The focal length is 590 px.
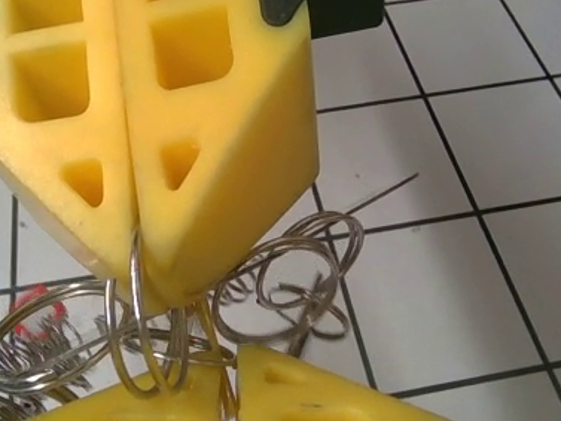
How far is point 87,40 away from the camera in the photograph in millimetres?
74

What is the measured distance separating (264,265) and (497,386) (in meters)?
0.146

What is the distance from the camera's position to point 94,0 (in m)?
0.075

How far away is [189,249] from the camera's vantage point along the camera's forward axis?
7.2 cm

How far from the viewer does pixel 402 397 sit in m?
0.340

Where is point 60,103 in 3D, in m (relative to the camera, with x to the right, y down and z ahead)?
(-0.032, -0.015, 0.081)

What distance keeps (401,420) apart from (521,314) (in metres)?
0.326

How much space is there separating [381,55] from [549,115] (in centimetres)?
12.8

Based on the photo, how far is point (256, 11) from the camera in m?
0.074

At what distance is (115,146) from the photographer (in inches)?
2.80

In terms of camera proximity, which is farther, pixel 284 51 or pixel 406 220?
pixel 406 220

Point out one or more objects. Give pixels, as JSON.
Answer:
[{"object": "coils", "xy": [45, 316]}, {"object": "keyring", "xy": [292, 278]}]

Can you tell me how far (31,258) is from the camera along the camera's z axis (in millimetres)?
361

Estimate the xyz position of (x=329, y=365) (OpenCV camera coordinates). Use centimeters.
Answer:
(2.7, 8.7, 34.5)

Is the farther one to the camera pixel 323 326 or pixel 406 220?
pixel 406 220

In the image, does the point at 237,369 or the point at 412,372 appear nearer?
the point at 237,369

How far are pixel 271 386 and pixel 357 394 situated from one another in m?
0.011

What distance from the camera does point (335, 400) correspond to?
75 mm
